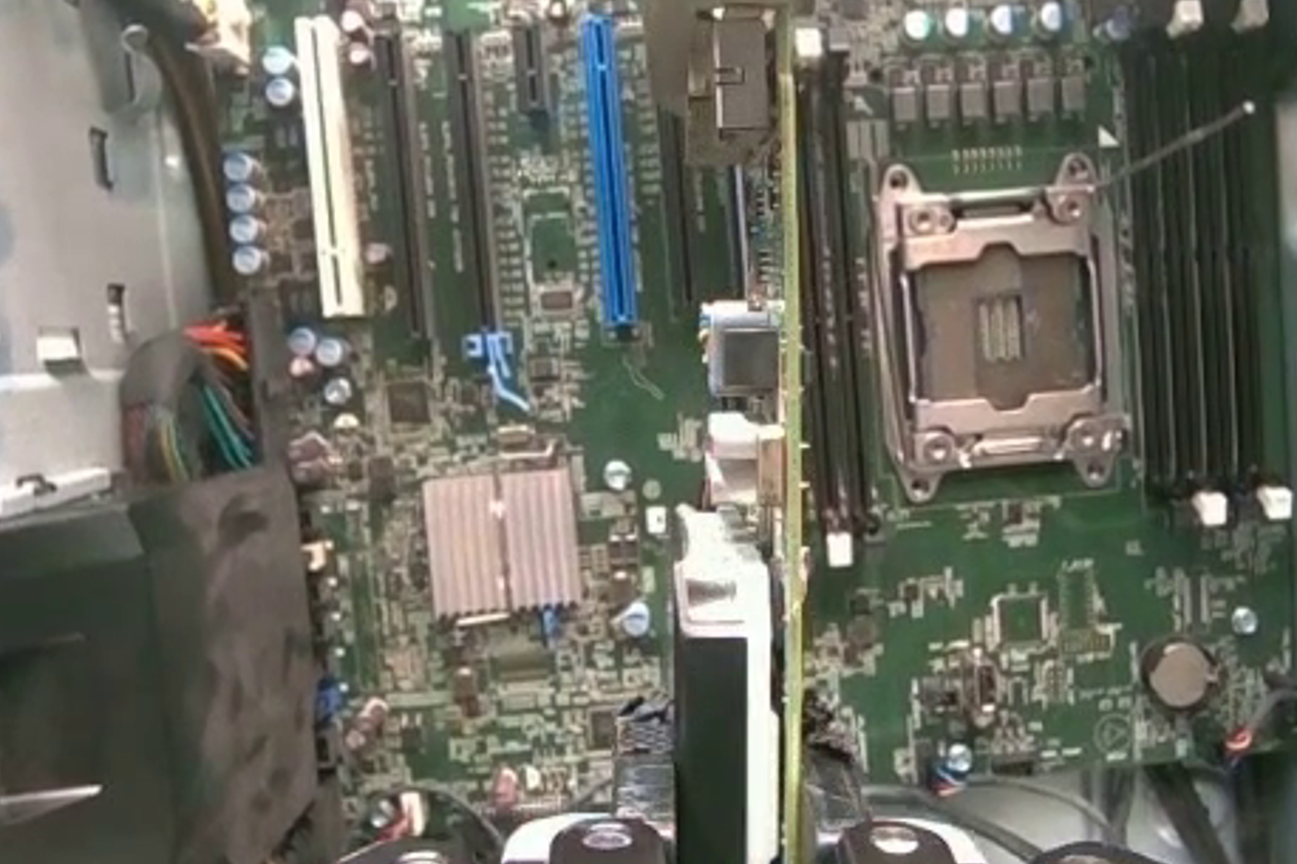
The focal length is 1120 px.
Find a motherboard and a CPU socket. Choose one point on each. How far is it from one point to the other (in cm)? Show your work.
Motherboard: pixel (519, 301), depth ≈ 34.0 cm
CPU socket: pixel (998, 349), depth ≈ 34.4 cm
Gap in the image plane ≈ 14.8 cm
Depth gap = 34.4 − 34.0 = 0.4 cm
Distance = √(gap in the image plane² + depth gap²) = √(14.8² + 0.4²) = 14.8 cm
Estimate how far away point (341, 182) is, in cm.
32.7
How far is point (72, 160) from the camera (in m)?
0.262
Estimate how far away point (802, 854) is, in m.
0.124
